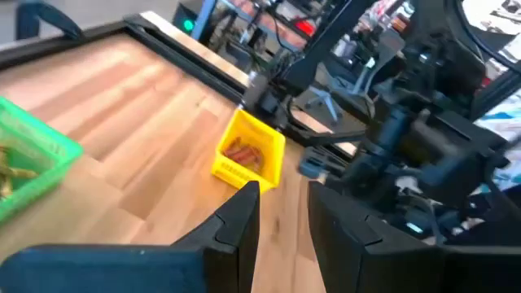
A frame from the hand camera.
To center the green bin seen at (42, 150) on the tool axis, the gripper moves 25.6 cm left and 4.7 cm down.
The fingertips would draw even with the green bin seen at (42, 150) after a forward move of 17.5 cm.
